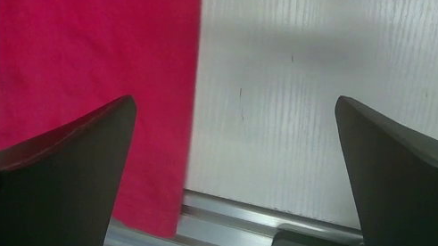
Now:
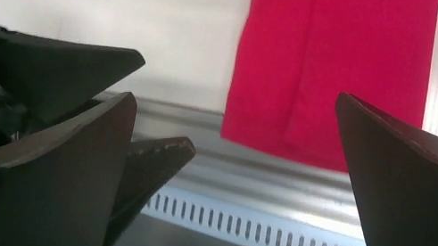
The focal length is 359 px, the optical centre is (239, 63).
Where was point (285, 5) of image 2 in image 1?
[29, 8]
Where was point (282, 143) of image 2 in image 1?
hidden
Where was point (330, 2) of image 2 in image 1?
[76, 3]
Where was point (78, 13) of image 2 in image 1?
out of view
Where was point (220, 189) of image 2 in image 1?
hidden
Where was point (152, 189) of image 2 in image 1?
moved
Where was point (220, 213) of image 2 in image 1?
hidden
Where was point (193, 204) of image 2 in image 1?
out of view
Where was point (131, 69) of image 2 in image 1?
moved
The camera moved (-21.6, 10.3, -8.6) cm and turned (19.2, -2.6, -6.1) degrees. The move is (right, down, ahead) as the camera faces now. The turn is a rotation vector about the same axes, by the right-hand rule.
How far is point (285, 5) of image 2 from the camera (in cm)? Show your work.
Same point in image 1: (29, 8)
Lens distortion: small
With the camera's turn undone = (29, 8) rotated by (-19.2, 2.6, 6.1) degrees = (52, 108)
Shift in x = 52 − 285 = -233 px
Pixels from centre = 52 − 239 = -187 px
Depth = (focal length × move right − pixels from centre × move ahead) ÷ shift = (359 × (-21.6) − (-187) × (-8.6)) ÷ (-233) = (-7754.4 − 1608.2) ÷ (-233) = -9362.6 ÷ (-233) = 40.2 cm
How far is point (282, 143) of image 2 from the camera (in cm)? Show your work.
Same point in image 1: hidden, so can't triangulate
Estimated depth ≈ 36.8 cm
